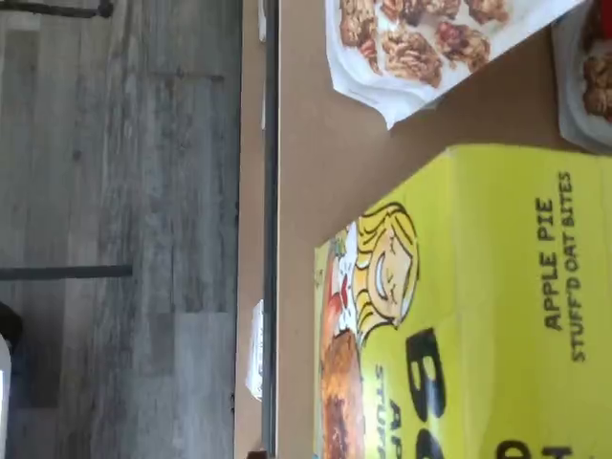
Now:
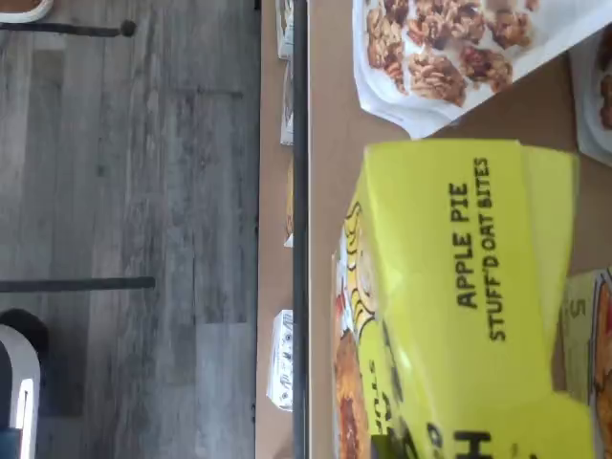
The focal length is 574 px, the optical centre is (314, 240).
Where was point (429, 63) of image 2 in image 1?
[404, 41]
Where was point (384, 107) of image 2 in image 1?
[358, 88]
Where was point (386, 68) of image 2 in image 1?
[360, 46]
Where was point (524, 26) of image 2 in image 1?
[502, 0]
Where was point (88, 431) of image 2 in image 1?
[64, 422]
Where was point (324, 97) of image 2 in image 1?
[295, 77]
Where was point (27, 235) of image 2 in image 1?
[0, 222]
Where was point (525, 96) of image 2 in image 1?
[506, 79]
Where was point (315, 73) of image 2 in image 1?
[285, 51]
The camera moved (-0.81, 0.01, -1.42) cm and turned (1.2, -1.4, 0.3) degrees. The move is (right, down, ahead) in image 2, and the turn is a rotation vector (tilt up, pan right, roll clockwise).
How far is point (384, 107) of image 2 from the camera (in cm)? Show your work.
In image 1: (358, 88)
Lens distortion: small
Without the rotation = (358, 88) rotated by (-1.2, 1.4, -0.3) degrees = (371, 100)
Disparity in x = 371 - 384 = -13 px
Pixels from centre = 371 - 314 = 57 px
Depth = (focal length * move right - pixels from centre * move ahead) / disparity = (574 * (-0.81) - 57 * (-1.42)) / (-13) = (-464.94 - (-80.94)) / (-13) = -384 / (-13) = 29.5 cm
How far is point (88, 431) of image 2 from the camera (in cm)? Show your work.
In image 1: (64, 422)
Lens distortion: small
Without the rotation = (64, 422) rotated by (-1.2, 1.4, -0.3) degrees = (80, 435)
Disparity in x = 80 - 88 = -8 px, too small to triangulate
Depth by eye ≈ 91.8 cm
